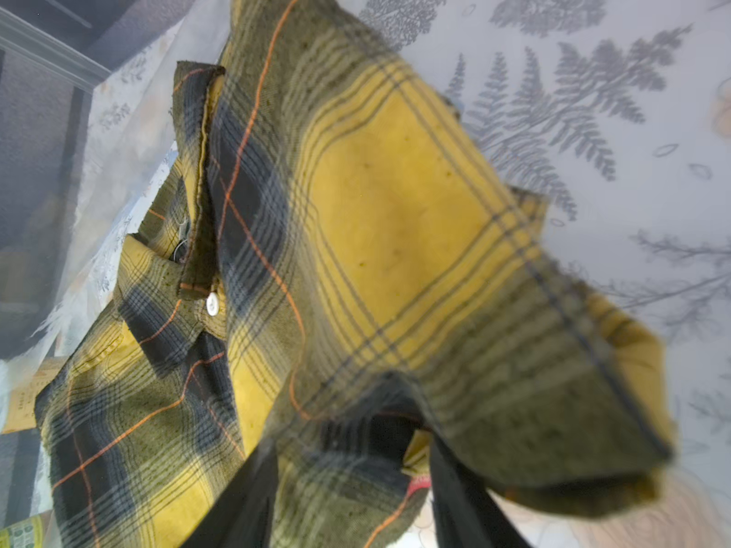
From where the picture was taken, the surface at (560, 218) is about 5.1 inches away.
The segment joining the surface at (196, 519) and the surface at (208, 332) has a length of 3.6 inches.
Looking through the camera, the surface at (21, 144) is about 16.0 inches away.
The surface at (228, 527) lies at roughly 2.3 inches from the camera.
The surface at (4, 509) lies at roughly 16.0 inches from the camera.
